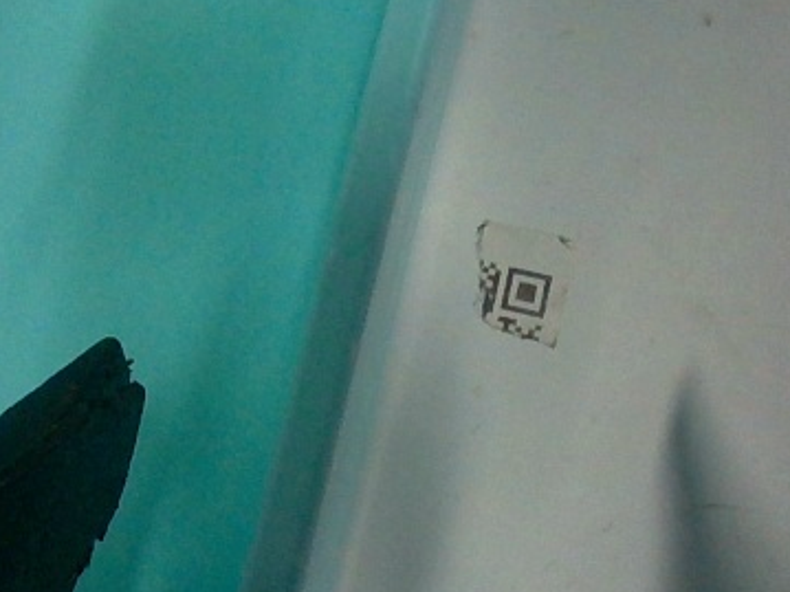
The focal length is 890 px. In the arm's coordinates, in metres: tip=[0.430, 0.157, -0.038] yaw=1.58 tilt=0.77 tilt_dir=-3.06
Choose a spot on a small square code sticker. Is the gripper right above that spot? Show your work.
Small square code sticker: at (524, 282)
Where the gripper would land: (497, 384)
Gap right in the picture: about 0.005 m
Gap up in the picture: about 0.018 m
Picture right, in the arm's axes = (cos(yaw), sin(yaw)) = (cos(1.58), sin(1.58)) = (-0.009, 1.000)
Picture up, in the arm's axes = (-sin(yaw), cos(yaw)) = (-1.000, -0.009)
Move = gap right * picture right + gap up * picture up = 0.005 * (-0.009, 1.000) + 0.018 * (-1.000, -0.009) = (-0.018, 0.005) m
Target = tip + move = (0.430, 0.157) + (-0.018, 0.005) = (0.412, 0.162) m
Distance to move = sqrt((-0.018)^2 + 0.005^2) = 0.019 m
Lined up (within 0.02 m)? 0.019 < 0.02, so yes
